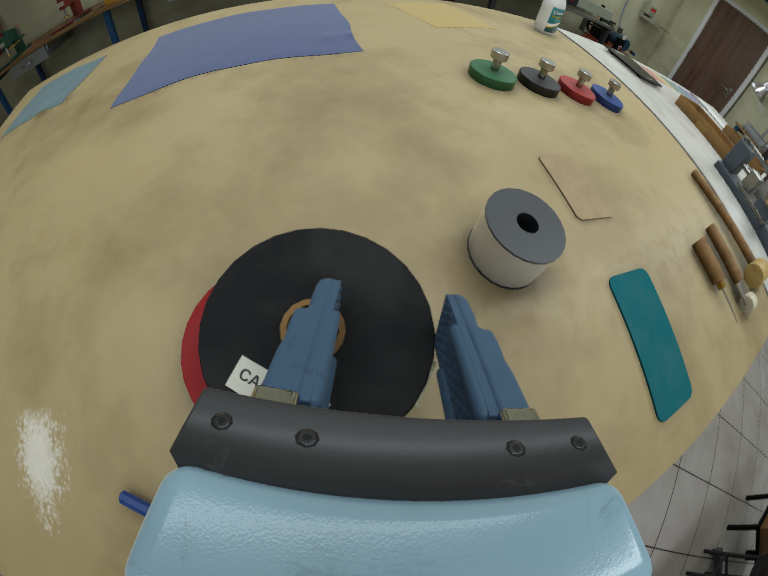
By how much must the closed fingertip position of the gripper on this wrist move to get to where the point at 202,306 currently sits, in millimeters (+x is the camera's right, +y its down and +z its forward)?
(-125, 1, 40)

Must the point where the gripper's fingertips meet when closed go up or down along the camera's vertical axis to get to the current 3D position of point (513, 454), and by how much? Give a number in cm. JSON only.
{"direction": "down", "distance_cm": 2.3}

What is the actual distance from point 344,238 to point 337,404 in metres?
0.088

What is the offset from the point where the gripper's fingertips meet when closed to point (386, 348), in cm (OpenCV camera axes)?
(-0.2, 1.7, -0.2)

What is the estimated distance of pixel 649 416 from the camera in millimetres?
214

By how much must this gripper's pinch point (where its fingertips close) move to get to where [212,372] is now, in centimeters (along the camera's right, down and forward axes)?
(-8.5, 2.9, -1.7)

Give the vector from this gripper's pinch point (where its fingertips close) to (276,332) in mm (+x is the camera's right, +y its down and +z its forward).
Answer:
(-54, 10, -5)

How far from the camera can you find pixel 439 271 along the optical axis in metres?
0.253

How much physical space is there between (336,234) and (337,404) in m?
0.091

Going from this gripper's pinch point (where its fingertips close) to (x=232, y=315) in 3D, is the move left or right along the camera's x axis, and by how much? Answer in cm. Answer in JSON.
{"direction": "left", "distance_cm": 7.9}

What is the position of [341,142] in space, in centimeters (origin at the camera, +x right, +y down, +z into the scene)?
(-4.4, -15.0, 30.8)

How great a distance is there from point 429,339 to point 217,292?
112 millimetres

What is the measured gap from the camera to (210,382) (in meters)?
0.134

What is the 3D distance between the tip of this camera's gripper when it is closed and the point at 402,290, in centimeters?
1.7

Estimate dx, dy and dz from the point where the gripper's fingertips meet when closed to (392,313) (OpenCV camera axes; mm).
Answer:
(1, 1, 6)

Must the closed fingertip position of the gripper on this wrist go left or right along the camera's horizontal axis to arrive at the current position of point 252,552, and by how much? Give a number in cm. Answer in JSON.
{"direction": "left", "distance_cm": 2.2}

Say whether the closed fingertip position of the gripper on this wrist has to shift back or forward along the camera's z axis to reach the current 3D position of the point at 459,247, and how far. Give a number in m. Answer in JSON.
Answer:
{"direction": "forward", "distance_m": 0.113}

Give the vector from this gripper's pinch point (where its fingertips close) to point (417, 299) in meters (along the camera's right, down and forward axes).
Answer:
(0.014, -0.006, 0.011)

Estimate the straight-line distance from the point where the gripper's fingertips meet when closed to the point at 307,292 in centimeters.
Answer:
4.3

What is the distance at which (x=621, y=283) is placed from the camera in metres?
0.270
